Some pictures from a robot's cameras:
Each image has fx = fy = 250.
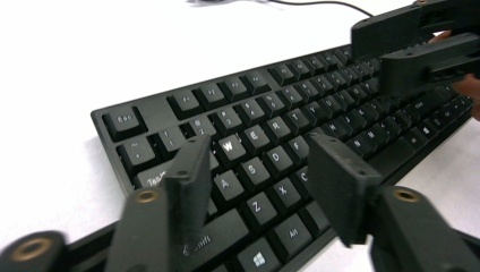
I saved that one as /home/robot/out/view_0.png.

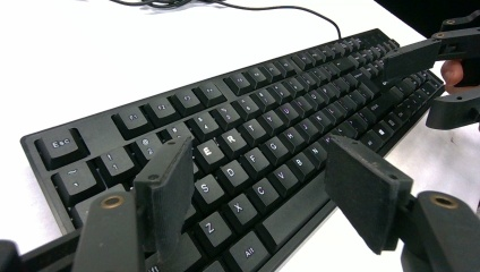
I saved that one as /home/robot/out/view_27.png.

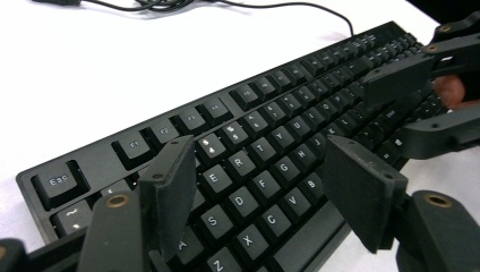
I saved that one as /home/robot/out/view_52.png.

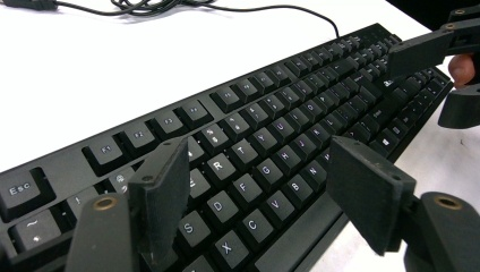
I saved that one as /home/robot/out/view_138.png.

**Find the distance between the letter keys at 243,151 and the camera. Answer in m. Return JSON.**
{"estimate_m": 0.153}

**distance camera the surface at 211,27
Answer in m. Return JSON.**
{"estimate_m": 0.258}

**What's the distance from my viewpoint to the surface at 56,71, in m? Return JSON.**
{"estimate_m": 0.174}

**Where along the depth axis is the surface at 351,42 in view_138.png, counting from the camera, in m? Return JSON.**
{"estimate_m": 0.278}

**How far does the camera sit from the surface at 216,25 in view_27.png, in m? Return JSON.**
{"estimate_m": 0.268}

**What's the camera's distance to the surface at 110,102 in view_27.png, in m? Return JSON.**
{"estimate_m": 0.171}

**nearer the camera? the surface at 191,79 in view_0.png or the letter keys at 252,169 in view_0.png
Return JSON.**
{"estimate": "letter keys at 252,169 in view_0.png"}

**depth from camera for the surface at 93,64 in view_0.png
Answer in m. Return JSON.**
{"estimate_m": 0.177}

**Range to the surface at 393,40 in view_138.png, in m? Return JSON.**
{"estimate_m": 0.318}

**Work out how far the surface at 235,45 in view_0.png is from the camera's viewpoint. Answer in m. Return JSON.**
{"estimate_m": 0.235}

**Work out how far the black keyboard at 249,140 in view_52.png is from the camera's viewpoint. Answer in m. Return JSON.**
{"estimate_m": 0.163}

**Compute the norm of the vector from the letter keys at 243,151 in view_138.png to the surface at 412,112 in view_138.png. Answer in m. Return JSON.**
{"estimate_m": 0.189}

